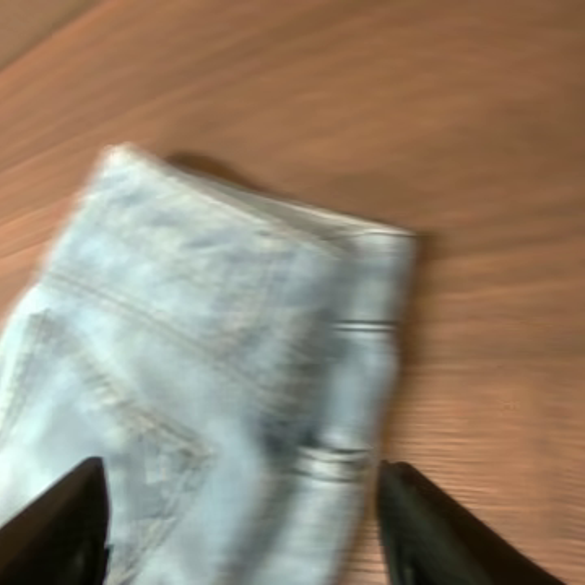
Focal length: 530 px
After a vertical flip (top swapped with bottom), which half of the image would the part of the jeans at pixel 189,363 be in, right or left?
Left.
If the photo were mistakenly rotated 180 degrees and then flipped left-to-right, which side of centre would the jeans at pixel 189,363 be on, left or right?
Left.
